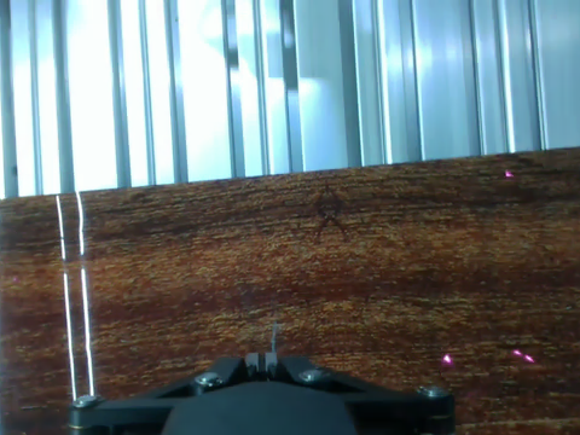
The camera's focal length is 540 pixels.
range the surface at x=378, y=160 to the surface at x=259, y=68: 10.2 centimetres
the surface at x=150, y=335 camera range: 36.6 centimetres
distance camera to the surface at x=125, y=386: 36.5 centimetres
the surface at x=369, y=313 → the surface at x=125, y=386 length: 17.0 centimetres
